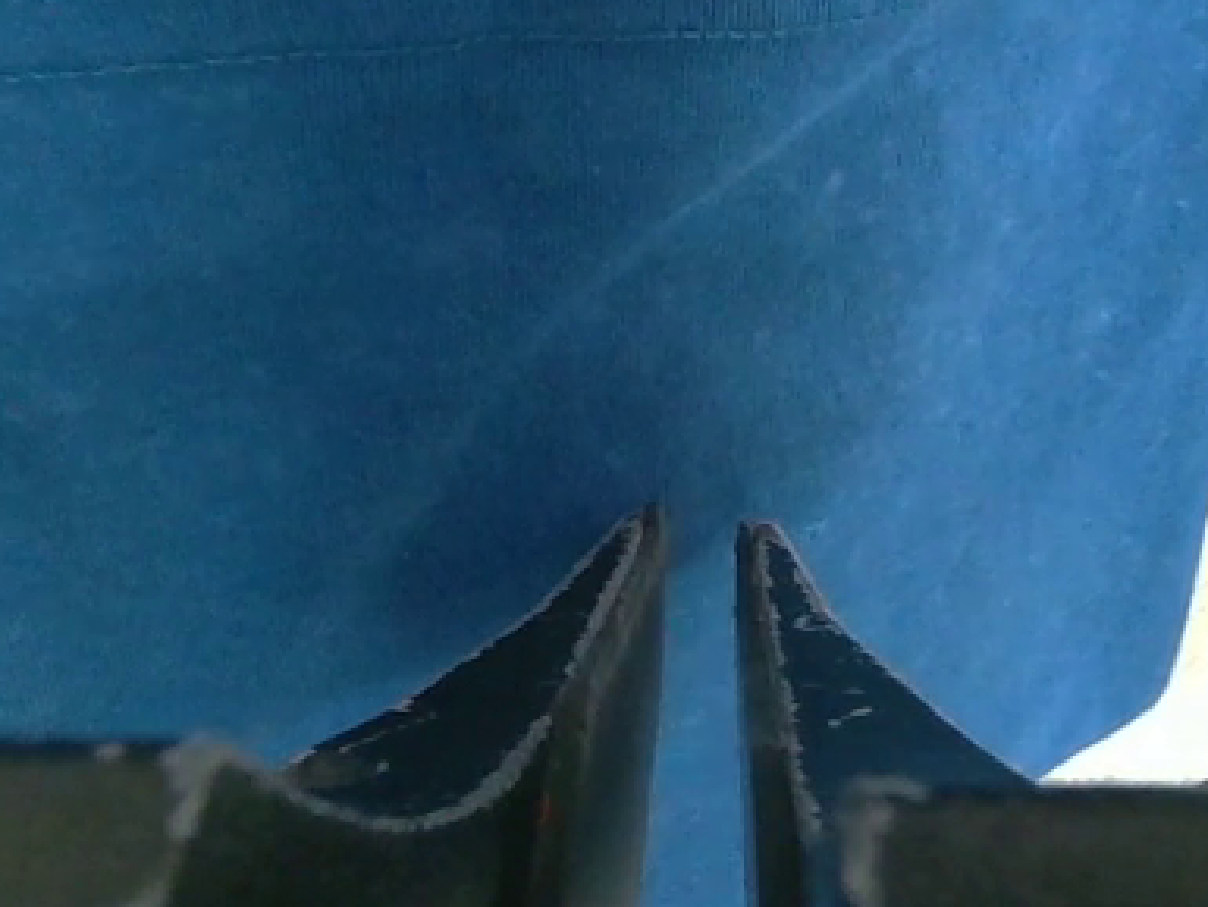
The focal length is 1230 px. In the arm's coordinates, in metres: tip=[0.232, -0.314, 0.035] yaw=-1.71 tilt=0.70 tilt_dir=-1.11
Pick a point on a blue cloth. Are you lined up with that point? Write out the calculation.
Blue cloth: pixel (381, 111)
Where the gripper would land if it went straight down: (671, 520)
Gap right in the image ≈ -0.030 m
Gap up in the image ≈ 0.057 m
Image right, in the arm's axes = (cos(yaw), sin(yaw)) = (cos(-1.71), sin(-1.71)) = (-0.139, -0.990)
Image up, in the arm's axes = (-sin(yaw), cos(yaw)) = (0.990, -0.139)
Move = gap right * image right + gap up * image up = -0.030 * (-0.139, -0.990) + 0.057 * (0.990, -0.139) = (0.061, 0.022) m
New position = tip + move = (0.232, -0.314) + (0.061, 0.022) = (0.293, -0.292) m
Length of the move = sqrt(0.061^2 + 0.022^2) = 0.065 m
Lined up (within 0.02 m)? 0.065 >= 0.02, so no
